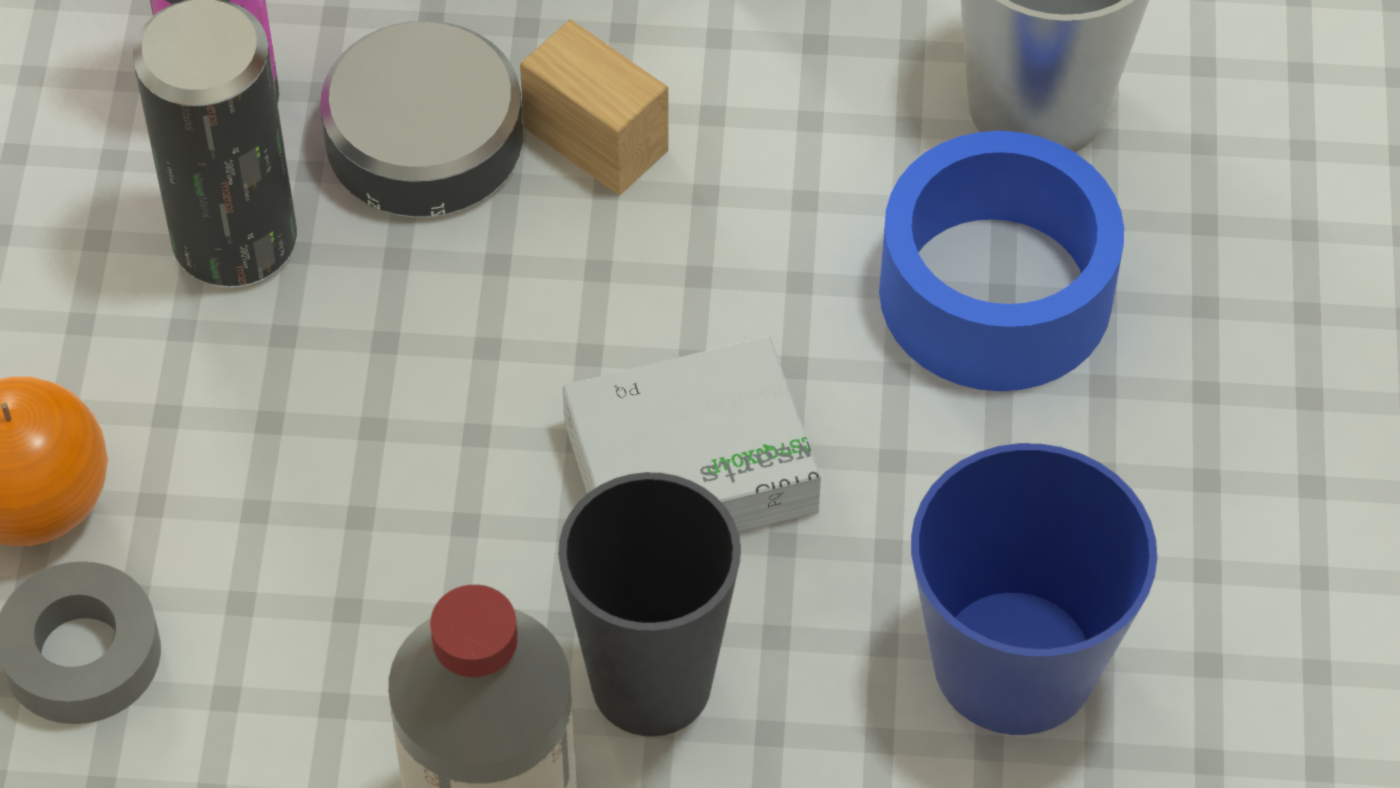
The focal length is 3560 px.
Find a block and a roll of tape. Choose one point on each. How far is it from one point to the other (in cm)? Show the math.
Block: at (595, 106), depth ≈ 148.8 cm
Roll of tape: at (94, 679), depth ≈ 137.2 cm
Offset in the image plane ≈ 29.8 cm
Depth offset = 148.8 - 137.2 = 11.6 cm
Total distance = √(offset in the image plane² + depth offset²) = √(29.8² + 11.6²) = 32.0 cm
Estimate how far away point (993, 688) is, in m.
1.339
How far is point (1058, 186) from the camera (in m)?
1.479
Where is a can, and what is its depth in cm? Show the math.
Position in the image: (422, 118)
Edge pixels: (324, 133), (521, 105)
Span in pixels = √((521 - 324)² + (133 - 105)²) = 199 px
Physical span ≈ 8.4 cm
Distance = focal length · physical span / span in pixels = 3560 · 8.4 / 199 = 150.3 cm
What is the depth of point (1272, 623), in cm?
140.9
